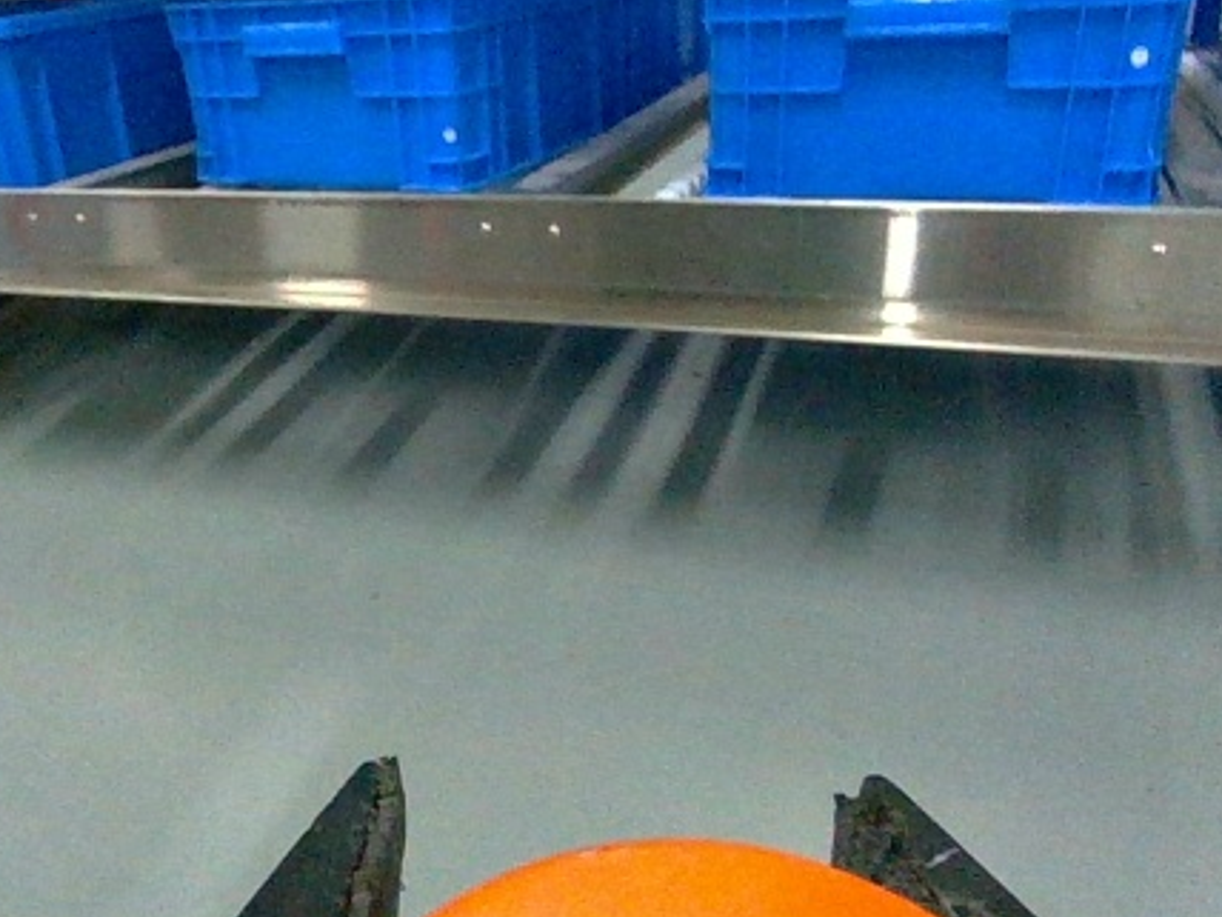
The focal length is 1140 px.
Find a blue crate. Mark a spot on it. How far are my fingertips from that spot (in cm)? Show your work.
Where the fingertips would meet: pixel (578, 770), depth ≈ 10.1 cm
Blue crate: pixel (989, 61), depth ≈ 79.5 cm
Ahead = object depth − fingertip depth = 79.5 − 10.1 = 69.4 cm
Right of the fingertips ≈ 35.2 cm
Down from the fingertips ≈ -34.2 cm
Distance = √(ahead² + right² + down²) = √(69.4² + 35.2² + (-34.2)²) = 85.0 cm
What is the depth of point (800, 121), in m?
0.866
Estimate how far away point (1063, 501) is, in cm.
114.6
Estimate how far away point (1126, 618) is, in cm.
100.4
